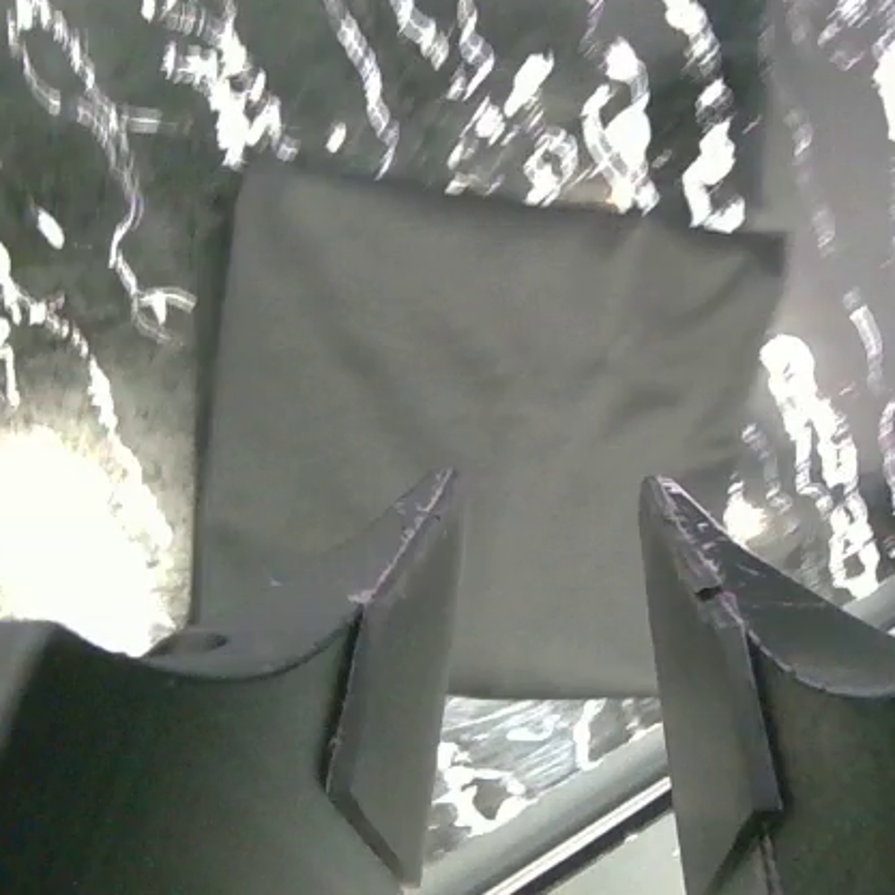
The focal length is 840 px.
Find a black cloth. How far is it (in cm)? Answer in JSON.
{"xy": [556, 353], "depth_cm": 35.3}
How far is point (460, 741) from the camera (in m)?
0.352
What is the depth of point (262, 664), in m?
0.066
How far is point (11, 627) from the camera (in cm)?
3.5
